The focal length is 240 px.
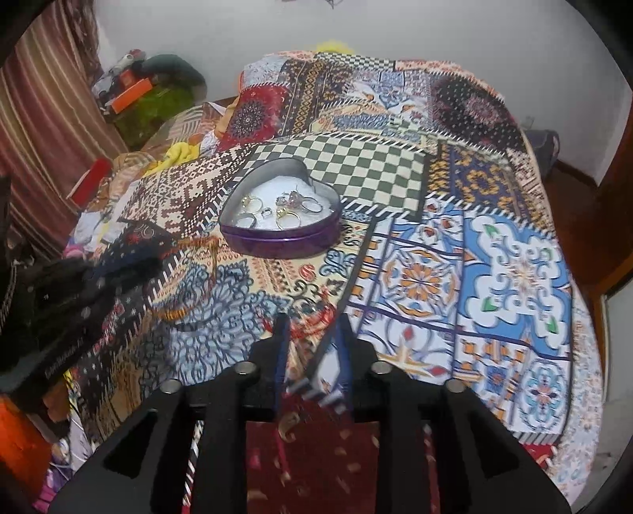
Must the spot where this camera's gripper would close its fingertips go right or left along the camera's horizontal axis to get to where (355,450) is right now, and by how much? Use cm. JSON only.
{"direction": "right", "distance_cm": 2.3}

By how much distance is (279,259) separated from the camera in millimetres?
200

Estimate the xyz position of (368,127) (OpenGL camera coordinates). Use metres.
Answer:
(0.100, 0.223, -0.355)

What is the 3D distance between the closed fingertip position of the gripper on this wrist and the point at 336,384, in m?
0.039

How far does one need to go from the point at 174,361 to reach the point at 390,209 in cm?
22.4

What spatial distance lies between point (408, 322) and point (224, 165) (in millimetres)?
289

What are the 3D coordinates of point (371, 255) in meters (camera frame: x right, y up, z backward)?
(0.050, 0.005, -0.190)

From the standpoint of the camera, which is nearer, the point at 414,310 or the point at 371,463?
the point at 371,463

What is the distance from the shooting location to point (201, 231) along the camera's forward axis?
247mm

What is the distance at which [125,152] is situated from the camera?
4.352ft

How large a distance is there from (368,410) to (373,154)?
258 millimetres

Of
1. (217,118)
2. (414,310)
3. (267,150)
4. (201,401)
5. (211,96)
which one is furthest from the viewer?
(211,96)

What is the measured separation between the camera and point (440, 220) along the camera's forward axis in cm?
19.9

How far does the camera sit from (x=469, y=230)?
0.187m

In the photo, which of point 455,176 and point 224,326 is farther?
point 455,176

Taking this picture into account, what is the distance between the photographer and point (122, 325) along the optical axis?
0.621 ft

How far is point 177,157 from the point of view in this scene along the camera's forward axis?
21.37 inches

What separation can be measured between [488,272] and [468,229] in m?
0.046

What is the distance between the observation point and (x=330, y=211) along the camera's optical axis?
7.51 inches

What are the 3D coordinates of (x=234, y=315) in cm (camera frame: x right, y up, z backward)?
(-5.5, -4.0, -17.2)

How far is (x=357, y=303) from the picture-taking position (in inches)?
6.64

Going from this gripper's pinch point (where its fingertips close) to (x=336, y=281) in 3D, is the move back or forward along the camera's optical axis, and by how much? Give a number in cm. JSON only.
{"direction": "forward", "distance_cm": 5.4}

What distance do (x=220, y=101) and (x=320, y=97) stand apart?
0.600 metres

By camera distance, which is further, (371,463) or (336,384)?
(336,384)

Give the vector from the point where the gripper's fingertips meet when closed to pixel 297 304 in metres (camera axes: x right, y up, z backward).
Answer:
(-0.009, 0.006, -0.042)

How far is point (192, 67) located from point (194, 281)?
1.783 metres

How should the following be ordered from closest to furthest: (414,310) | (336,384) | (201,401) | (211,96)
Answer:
(201,401) → (336,384) → (414,310) → (211,96)
